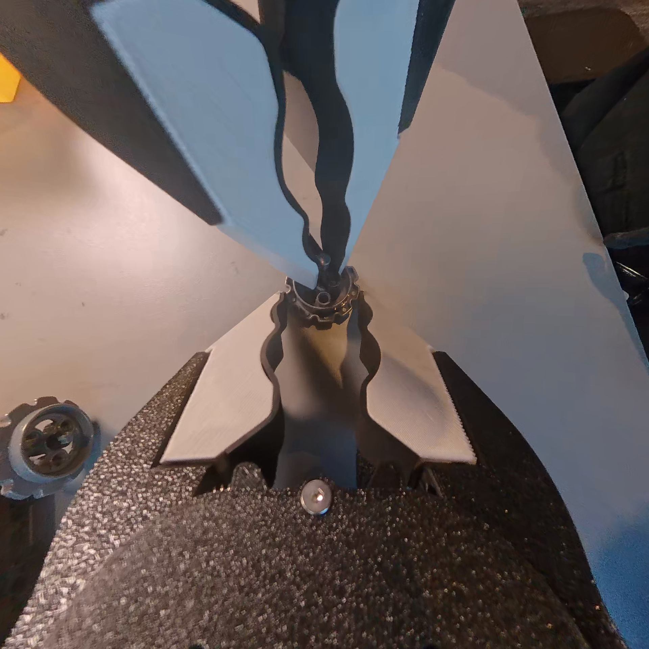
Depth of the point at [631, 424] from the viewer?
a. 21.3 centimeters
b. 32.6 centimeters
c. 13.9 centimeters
c.
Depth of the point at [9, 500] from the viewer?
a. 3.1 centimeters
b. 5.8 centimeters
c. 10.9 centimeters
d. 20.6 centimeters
c.
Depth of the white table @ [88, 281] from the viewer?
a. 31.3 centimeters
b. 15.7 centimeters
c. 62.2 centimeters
b.
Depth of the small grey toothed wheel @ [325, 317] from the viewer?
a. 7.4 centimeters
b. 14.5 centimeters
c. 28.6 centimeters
b.
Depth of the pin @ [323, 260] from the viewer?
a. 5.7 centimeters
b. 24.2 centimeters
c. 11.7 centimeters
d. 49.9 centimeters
c.
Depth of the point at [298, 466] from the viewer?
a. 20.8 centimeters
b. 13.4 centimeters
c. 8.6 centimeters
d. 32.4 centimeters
b.
